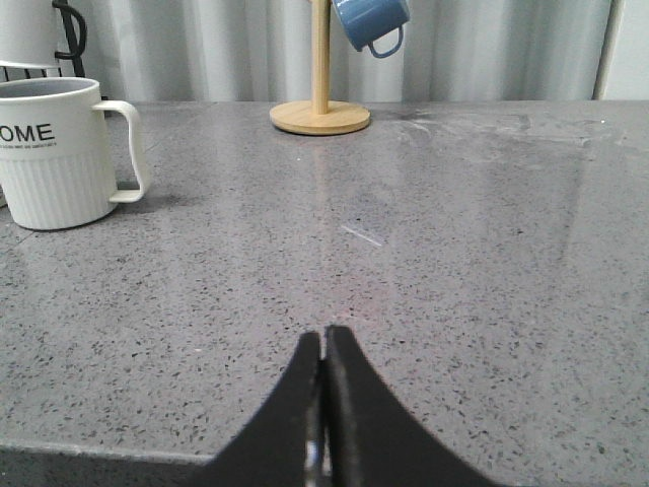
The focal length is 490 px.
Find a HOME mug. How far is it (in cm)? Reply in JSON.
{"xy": [56, 151], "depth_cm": 33.0}
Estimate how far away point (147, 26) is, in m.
0.740
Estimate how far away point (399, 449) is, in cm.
6.9
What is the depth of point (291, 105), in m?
0.654
